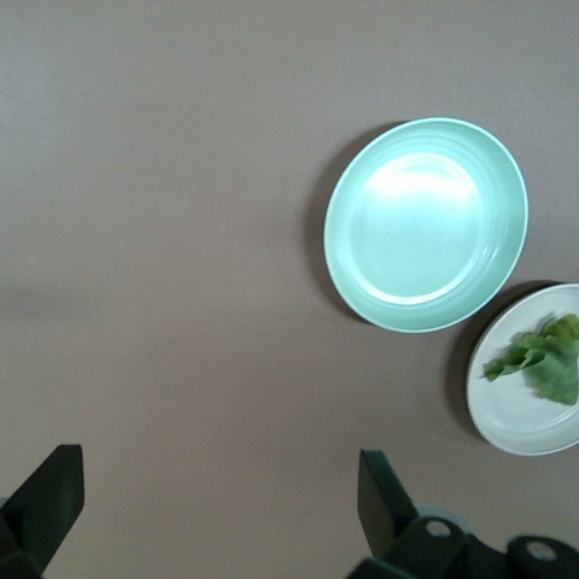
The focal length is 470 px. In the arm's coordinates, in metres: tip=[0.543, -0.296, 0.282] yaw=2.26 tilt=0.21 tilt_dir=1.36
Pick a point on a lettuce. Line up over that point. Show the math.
Lettuce: pixel (545, 355)
Where the gripper would land: (199, 286)
Error right in the image ≈ 0.347 m
Error up in the image ≈ -0.080 m
Image right, in the arm's axes = (cos(yaw), sin(yaw)) = (cos(2.26), sin(2.26)) = (-0.636, 0.772)
Image up, in the arm's axes = (-sin(yaw), cos(yaw)) = (-0.772, -0.636)
Move = error right × image right + error up × image up = 0.347 × (-0.636, 0.772) + (-0.080) × (-0.772, -0.636) = (-0.159, 0.319) m
Target = tip + move = (0.543, -0.296) + (-0.159, 0.319) = (0.384, 0.023) m
Distance to move = √((-0.159)² + 0.319²) = 0.356 m
Lined up already (within 0.02 m)? 0.356 ≥ 0.02, so no
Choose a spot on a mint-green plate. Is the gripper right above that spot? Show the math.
Mint-green plate: pixel (428, 216)
Where the gripper would land: (199, 286)
Error right in the image ≈ 0.222 m
Error up in the image ≈ 0.060 m
Image right, in the arm's axes = (cos(yaw), sin(yaw)) = (cos(2.26), sin(2.26)) = (-0.636, 0.772)
Image up, in the arm's axes = (-sin(yaw), cos(yaw)) = (-0.772, -0.636)
Move = error right × image right + error up × image up = 0.222 × (-0.636, 0.772) + 0.060 × (-0.772, -0.636) = (-0.188, 0.133) m
Target = tip + move = (0.543, -0.296) + (-0.188, 0.133) = (0.355, -0.163) m
Distance to move = √((-0.188)² + 0.133²) = 0.230 m
Lined up (within 0.02 m)? 0.230 ≥ 0.02, so no
